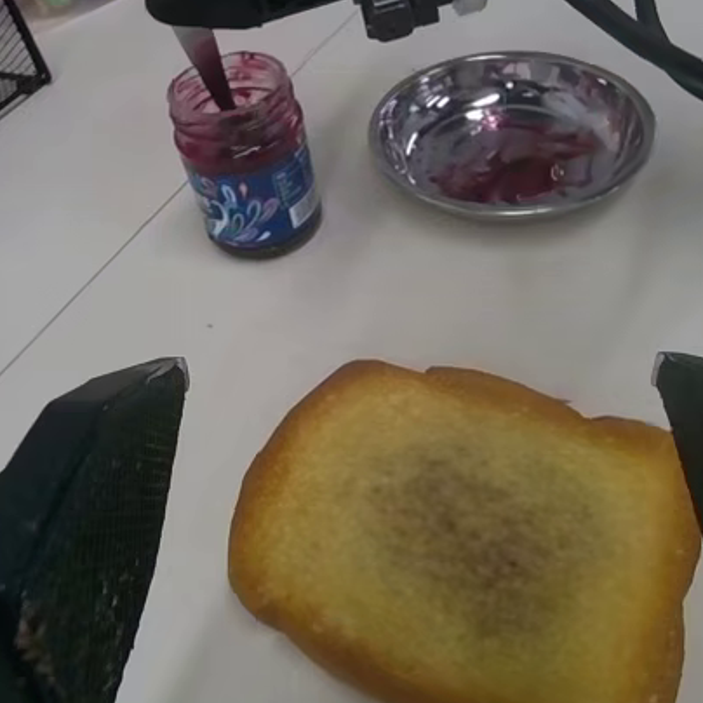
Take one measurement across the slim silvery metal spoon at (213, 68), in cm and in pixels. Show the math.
Real size ≈ 3.4 cm
Edges: (191, 28), (234, 106)
Size in the image = √((234 − 191)² + (106 − 28)²) = 89 px
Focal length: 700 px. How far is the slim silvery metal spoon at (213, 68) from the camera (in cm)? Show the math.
Depth = focal length × real size ÷ size in the image = 700 × 3.4 ÷ 89 = 26.7 cm
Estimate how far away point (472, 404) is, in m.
0.24
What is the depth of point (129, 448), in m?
0.08
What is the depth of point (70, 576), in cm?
6.3
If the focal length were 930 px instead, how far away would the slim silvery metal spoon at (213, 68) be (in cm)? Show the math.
Depth = focal length × real size ÷ size in the image = 930 × 3.4 ÷ 89 = 35.5 cm
